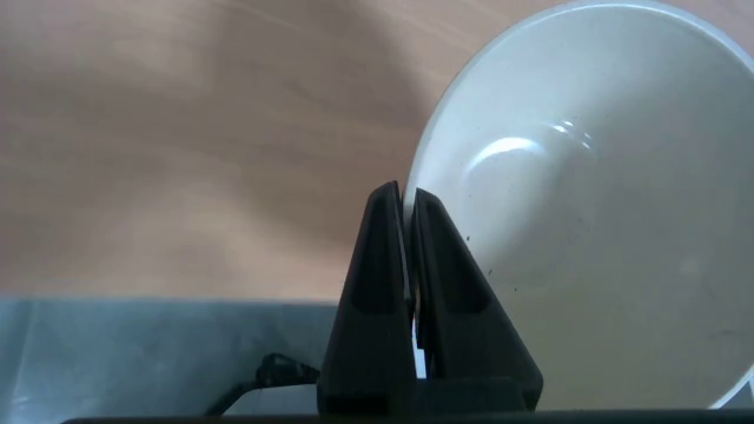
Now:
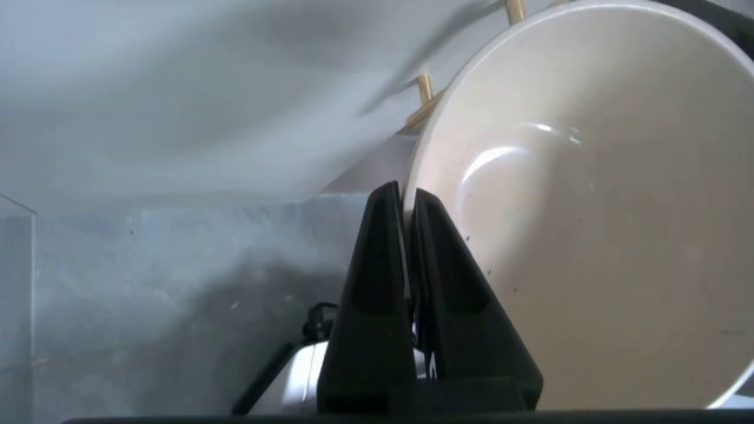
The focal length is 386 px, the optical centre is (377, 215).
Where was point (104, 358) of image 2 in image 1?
[72, 403]
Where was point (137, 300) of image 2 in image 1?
[113, 353]
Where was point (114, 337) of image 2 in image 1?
[86, 384]
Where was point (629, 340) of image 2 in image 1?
out of view
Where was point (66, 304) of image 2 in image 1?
[50, 351]
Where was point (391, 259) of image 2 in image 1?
on the gripper
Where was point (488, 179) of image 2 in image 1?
moved
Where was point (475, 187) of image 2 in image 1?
moved
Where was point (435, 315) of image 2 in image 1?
on the gripper
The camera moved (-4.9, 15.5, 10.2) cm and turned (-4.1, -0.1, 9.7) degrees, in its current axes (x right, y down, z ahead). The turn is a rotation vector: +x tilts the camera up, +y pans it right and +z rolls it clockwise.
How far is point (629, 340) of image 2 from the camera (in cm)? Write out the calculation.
Match in image 1: out of view, so can't triangulate
Depth by eye ~ 15.3 cm
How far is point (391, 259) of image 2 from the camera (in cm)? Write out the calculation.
Match in image 1: it moves with the camera, so can't triangulate
Depth by eye ~ 9.0 cm
